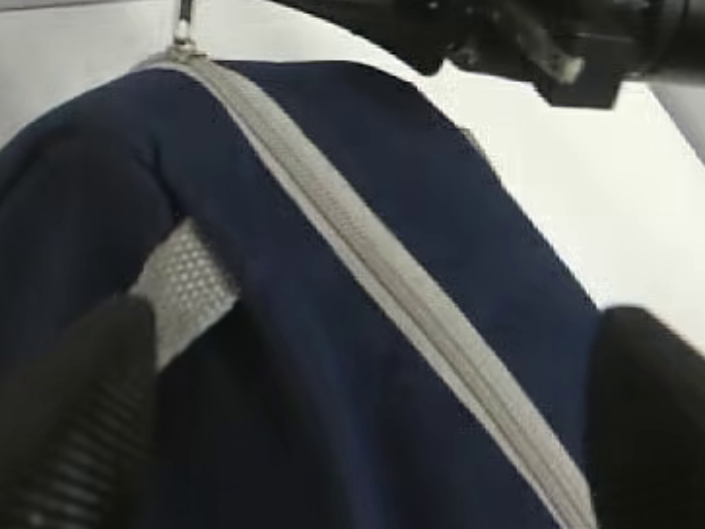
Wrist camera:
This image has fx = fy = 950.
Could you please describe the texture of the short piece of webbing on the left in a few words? A woven, bumpy grid texture
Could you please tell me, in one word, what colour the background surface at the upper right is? White
From the camera, how far is the surface at column 53, row 24 in mm? Just the number. 493
Give me the range from the camera to the grey strap at column 187, row 282. Report lengths in mm. Just the number. 182
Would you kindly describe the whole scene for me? A navy blue fabric item that looks like a bag fills most of the view, with a long grey zipper running diagonally across it and a short grey piece of webbing on the left. Dark gripper parts show at the lower left and right edges, and another dark mechanical part is at the top. The background behind the fabric is pale.
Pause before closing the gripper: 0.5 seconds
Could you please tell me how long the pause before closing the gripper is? 0.5 seconds
